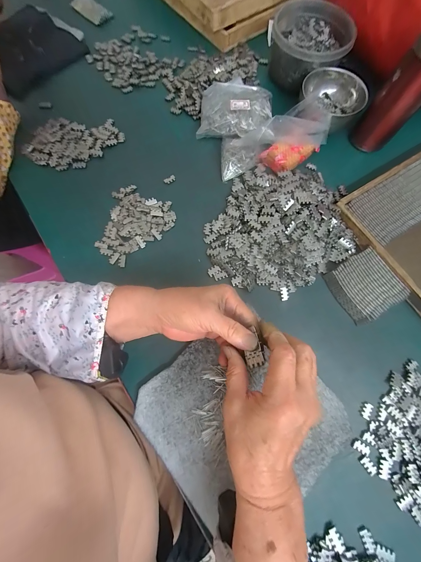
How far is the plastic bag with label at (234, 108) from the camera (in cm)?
39.7
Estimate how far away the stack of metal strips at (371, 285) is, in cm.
32.3
